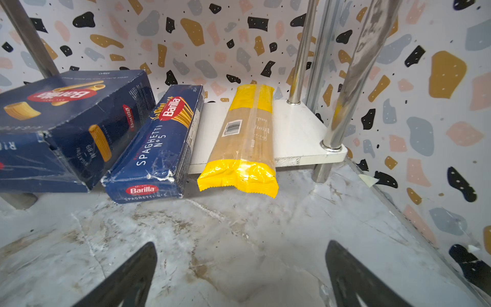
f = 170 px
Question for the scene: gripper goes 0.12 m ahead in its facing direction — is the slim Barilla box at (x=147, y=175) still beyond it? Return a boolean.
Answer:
false
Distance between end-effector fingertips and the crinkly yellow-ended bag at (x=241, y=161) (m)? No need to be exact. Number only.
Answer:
0.10
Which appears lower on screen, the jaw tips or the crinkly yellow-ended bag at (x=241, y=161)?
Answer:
the jaw tips
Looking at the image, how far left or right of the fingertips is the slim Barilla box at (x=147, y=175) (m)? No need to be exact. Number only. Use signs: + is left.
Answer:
0.09
